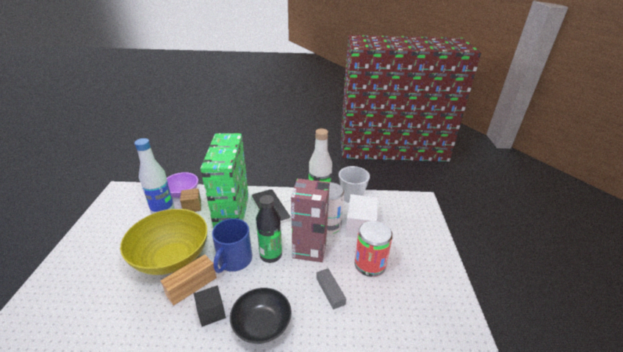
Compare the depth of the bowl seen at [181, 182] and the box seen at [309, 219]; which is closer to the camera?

the box

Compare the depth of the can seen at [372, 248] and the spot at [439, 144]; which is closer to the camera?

the can seen at [372, 248]

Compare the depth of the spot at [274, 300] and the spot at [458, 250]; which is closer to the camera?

the spot at [274, 300]

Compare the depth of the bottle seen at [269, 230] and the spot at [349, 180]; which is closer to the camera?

the bottle seen at [269, 230]

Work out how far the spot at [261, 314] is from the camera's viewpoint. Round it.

approximately 70 cm

